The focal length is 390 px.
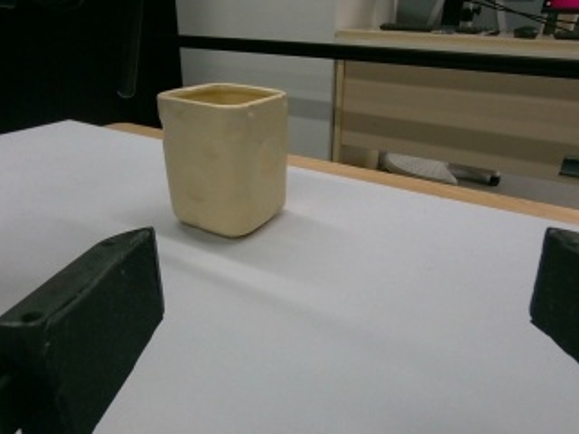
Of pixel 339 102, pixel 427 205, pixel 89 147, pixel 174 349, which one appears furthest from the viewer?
pixel 339 102

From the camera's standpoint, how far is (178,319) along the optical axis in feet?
0.792

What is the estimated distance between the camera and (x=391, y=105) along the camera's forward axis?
56.43 inches

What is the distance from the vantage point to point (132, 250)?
0.079 metres

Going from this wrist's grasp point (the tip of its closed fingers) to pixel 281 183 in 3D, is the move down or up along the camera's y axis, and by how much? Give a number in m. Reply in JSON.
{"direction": "up", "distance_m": 0.036}

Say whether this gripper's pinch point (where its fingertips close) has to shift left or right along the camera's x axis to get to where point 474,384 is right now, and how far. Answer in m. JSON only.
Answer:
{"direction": "right", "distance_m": 0.080}

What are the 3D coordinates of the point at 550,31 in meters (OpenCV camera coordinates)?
(1.054, -0.748, 1.516)

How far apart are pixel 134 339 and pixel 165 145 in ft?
0.833

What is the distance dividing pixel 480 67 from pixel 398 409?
99.4 centimetres

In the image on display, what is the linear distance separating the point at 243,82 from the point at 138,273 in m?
1.684

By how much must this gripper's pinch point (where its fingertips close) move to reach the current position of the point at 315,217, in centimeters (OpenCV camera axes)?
(1.0, -0.6, 25.2)

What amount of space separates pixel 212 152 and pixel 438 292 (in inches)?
7.36

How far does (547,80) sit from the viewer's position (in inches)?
45.04

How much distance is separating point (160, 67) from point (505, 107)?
1.167m

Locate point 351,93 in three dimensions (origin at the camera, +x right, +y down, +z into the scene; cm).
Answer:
(24.1, -47.5, 149.4)

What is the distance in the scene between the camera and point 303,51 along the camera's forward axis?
119.0 centimetres

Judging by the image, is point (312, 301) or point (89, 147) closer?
point (312, 301)

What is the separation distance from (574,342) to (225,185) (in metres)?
0.250

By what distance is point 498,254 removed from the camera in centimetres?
30.5

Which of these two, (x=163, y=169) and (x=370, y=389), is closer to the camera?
(x=370, y=389)

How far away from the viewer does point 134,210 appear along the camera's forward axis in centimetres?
37.4

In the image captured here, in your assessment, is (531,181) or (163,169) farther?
(531,181)

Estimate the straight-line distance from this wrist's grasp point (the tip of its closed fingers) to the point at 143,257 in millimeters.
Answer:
54

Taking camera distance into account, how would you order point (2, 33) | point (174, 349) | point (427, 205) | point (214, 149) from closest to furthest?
1. point (174, 349)
2. point (214, 149)
3. point (427, 205)
4. point (2, 33)

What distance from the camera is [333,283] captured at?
0.895 feet

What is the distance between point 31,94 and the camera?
100.6 centimetres

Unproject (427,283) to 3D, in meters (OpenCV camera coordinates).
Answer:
(0.098, 0.047, 0.272)
